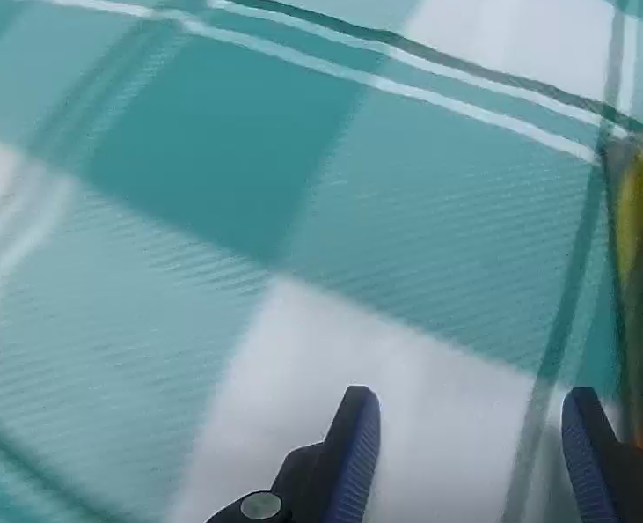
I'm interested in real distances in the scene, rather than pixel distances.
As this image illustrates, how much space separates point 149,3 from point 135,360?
120mm

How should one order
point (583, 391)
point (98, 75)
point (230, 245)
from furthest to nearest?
point (98, 75)
point (230, 245)
point (583, 391)

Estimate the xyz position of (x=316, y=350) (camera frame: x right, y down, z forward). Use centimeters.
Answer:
(-0.1, 1.7, 10.4)

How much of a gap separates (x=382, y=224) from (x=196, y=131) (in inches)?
2.09

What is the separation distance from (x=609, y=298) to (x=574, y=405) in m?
0.032

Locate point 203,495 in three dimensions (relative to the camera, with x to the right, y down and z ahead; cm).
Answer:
(-2.3, 4.1, 9.1)

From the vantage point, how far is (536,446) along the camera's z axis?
0.304 ft

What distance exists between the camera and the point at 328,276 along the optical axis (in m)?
0.112

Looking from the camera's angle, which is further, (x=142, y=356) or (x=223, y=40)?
(x=223, y=40)

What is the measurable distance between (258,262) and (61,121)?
0.076 meters

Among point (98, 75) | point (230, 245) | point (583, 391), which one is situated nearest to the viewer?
point (583, 391)

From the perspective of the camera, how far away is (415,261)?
0.112 metres

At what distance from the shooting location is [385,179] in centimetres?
12.3

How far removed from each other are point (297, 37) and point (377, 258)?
76mm

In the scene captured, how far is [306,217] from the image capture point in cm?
11.9

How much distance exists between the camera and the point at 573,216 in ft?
0.385

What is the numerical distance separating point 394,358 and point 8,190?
0.107 metres

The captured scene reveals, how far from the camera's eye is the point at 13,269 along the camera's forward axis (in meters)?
0.115

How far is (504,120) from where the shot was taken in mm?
132

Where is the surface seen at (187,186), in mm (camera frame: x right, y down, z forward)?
(-32, -17, 124)

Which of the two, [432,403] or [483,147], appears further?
[483,147]

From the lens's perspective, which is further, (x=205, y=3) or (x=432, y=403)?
(x=205, y=3)

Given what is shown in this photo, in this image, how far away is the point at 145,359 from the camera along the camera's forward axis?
0.104m
